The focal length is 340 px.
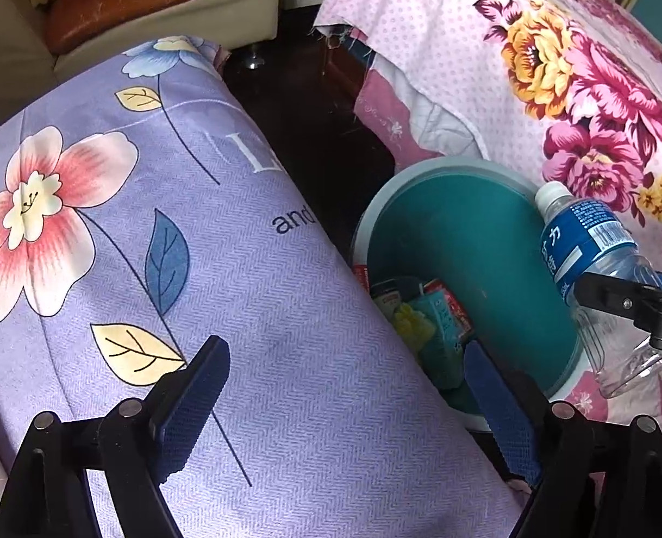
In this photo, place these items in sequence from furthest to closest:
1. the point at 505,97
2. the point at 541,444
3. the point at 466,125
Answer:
the point at 466,125
the point at 505,97
the point at 541,444

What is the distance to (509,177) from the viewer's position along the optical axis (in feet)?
0.911

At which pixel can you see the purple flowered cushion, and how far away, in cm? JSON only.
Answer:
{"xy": [148, 238], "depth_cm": 16.5}

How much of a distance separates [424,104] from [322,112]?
1.932 feet

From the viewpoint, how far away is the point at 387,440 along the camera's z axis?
139 millimetres

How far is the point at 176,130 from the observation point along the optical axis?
19.4cm

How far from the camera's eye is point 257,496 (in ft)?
0.405

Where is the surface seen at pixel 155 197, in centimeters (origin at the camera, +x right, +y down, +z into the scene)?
(-10.4, -4.1, 17.5)

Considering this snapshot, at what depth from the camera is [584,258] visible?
0.500ft

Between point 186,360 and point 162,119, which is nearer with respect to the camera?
point 186,360

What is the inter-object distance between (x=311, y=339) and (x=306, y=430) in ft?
0.140

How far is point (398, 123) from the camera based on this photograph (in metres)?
0.523

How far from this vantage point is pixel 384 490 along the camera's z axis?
0.129 meters

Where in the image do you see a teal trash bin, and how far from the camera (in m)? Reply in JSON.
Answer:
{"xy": [468, 249], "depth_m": 0.380}

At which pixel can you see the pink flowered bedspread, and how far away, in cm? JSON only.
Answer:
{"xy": [544, 64], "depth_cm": 25.1}

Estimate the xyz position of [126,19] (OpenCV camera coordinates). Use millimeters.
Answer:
(-487, -567, 502)

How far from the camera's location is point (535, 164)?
322mm

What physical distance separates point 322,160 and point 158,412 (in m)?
0.863

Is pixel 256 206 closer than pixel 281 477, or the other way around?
pixel 281 477

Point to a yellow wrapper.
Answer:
[411, 322]

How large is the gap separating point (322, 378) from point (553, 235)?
6.48 inches
